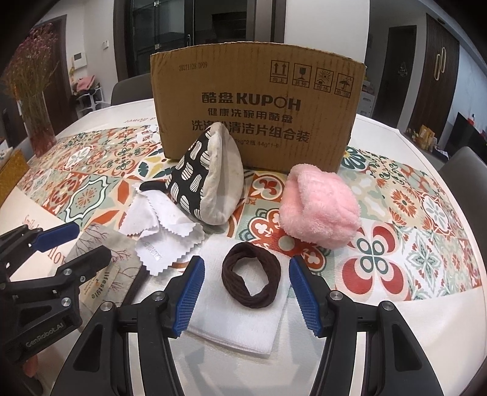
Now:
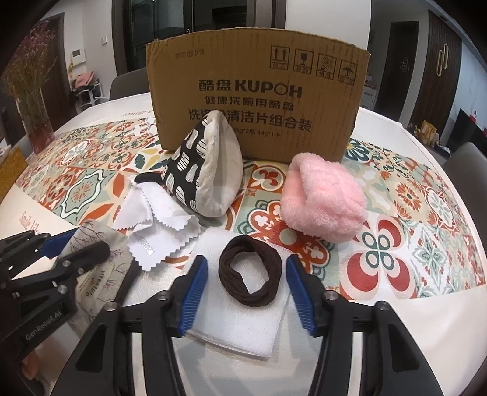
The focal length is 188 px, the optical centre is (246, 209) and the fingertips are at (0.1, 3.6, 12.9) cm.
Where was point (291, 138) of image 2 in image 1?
[290, 149]
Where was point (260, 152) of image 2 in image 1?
[260, 161]
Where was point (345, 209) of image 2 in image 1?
[339, 218]
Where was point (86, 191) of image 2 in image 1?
[91, 197]
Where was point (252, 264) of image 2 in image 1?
[253, 268]
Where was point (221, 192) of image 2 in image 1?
[224, 201]
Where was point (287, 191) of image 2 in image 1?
[286, 200]
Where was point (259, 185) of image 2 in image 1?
[259, 194]
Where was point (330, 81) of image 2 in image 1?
[327, 94]
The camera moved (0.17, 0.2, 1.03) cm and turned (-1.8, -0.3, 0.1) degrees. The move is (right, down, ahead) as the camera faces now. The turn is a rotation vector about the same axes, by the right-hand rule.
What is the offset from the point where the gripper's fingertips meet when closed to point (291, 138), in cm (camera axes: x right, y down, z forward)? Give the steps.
Match in image 1: (290, 149)
Lens distortion: small
With the camera's turn undone = (290, 149) rotated by (1.8, 0.3, -0.1) degrees = (291, 142)
Shift in y = 142 - 138 = 4 px, too small to triangulate
Depth ≈ 18.8 cm
Right of the camera ≈ 4.9 cm
Down from the camera ≈ -7.6 cm
From the fingertips = (right, down, depth) - fingertips = (4.9, -7.6, 18.8) - (0.1, 3.6, 12.9) = (4.8, -11.2, 5.9) cm
Between the fingers? no
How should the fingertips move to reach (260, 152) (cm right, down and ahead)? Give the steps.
Match in image 1: (260, 161)
Lens distortion: small
With the camera's turn undone = (260, 161) rotated by (1.8, 0.3, -0.1) degrees = (261, 155)
Shift in y = 155 - 152 = 3 px, too small to triangulate
Depth ≈ 21.0 cm
Right of the camera ≈ 1.6 cm
Down from the camera ≈ -6.7 cm
From the fingertips = (right, down, depth) - fingertips = (1.6, -6.7, 21.0) - (0.1, 3.6, 12.9) = (1.5, -10.3, 8.1) cm
Between the fingers? no
